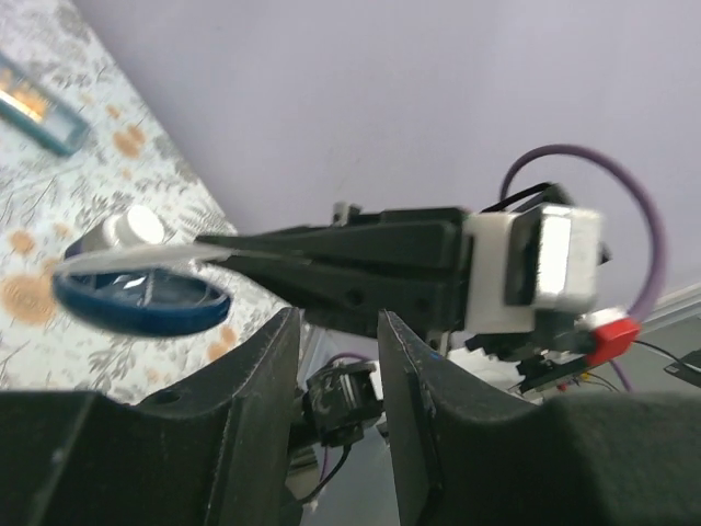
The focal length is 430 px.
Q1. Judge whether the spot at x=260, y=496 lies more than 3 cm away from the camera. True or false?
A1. True

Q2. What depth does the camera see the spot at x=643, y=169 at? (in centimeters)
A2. 63.4

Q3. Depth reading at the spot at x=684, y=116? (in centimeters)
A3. 60.2

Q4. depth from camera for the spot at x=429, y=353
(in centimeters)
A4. 10.2

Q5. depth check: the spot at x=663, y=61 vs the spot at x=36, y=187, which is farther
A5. spot at x=663, y=61

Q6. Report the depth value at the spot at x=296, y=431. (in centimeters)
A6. 51.3

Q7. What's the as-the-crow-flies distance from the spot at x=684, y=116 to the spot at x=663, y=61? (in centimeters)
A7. 8.4

